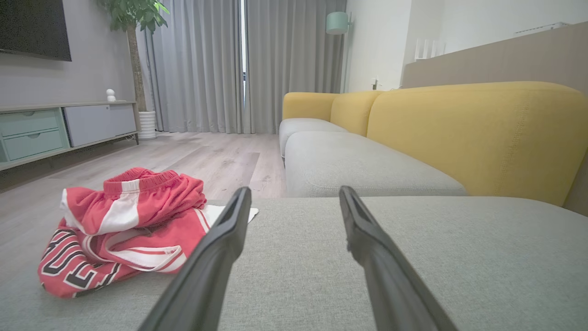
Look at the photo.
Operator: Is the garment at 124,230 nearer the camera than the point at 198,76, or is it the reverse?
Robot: the garment at 124,230
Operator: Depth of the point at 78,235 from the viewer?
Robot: roughly 26.5 cm
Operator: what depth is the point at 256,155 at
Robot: roughly 234.6 cm
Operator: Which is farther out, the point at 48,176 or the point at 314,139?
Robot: the point at 48,176
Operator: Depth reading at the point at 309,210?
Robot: roughly 43.3 cm
